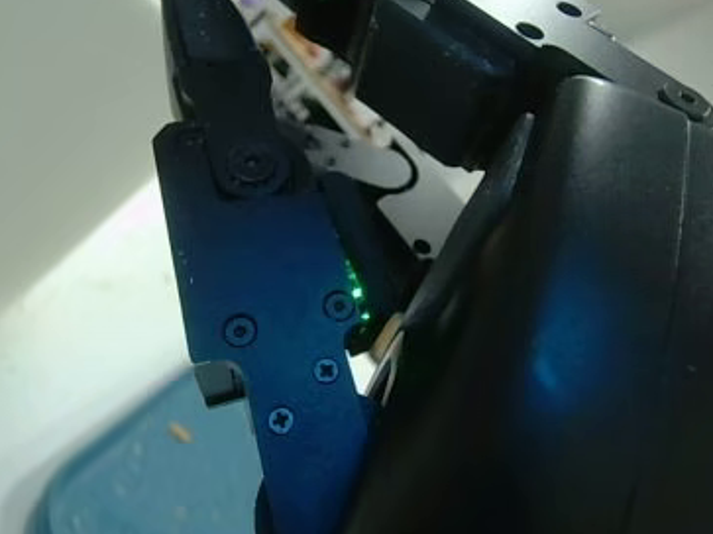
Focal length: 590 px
Prompt: please estimate depth for point 222,348
A. 0.131 metres B. 0.077 metres
Response: B

Prompt: please estimate depth for point 140,242
A. 0.267 metres B. 0.638 metres C. 0.985 metres D. 0.413 metres
Response: D

Prompt: please estimate depth for point 348,421
A. 0.053 metres B. 0.074 metres
Response: B

Prompt: please estimate depth for point 466,389
A. 0.109 metres B. 0.060 metres
Response: B

Prompt: please estimate depth for point 297,214
A. 0.028 metres B. 0.049 metres C. 0.016 metres D. 0.084 metres
Response: D

Prompt: please estimate depth for point 246,458
A. 0.346 metres B. 0.636 metres C. 0.188 metres
Response: A

